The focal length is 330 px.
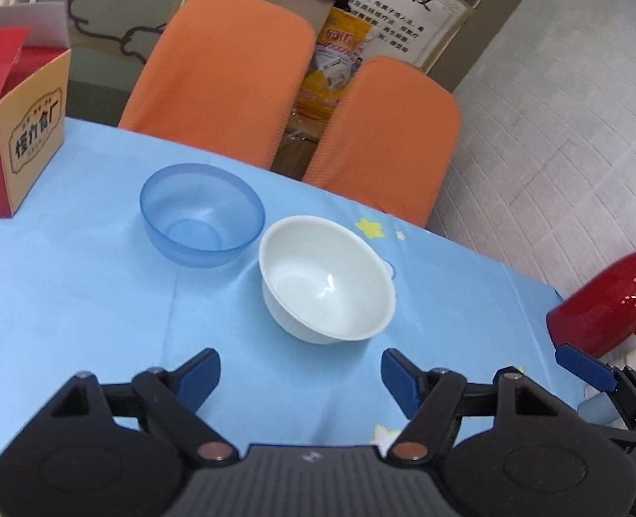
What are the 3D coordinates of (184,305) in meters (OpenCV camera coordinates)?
(-0.098, 0.034, 0.230)

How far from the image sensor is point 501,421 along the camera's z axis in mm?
66

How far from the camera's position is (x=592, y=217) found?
0.557 meters

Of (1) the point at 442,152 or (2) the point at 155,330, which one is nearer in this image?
(2) the point at 155,330

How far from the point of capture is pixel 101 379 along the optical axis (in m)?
0.167

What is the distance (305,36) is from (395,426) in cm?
73.8

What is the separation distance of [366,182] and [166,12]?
3.242 feet

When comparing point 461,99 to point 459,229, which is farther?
point 461,99

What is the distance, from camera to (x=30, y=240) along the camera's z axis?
19.1cm

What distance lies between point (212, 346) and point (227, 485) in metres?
0.185

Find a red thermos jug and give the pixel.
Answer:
(612, 307)

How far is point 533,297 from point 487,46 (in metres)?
1.040

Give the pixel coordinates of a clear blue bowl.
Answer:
[203, 215]

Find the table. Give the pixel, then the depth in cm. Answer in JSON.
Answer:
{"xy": [81, 325], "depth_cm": 18.0}

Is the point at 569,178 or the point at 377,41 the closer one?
the point at 569,178

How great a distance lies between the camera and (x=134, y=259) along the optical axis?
233mm

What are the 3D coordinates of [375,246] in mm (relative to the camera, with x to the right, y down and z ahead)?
(66, -14, 384)

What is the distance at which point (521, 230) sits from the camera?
75.3 cm

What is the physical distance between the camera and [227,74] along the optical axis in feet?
2.106

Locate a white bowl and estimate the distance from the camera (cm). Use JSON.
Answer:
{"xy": [327, 278], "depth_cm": 30.5}

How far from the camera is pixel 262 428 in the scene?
0.652 feet
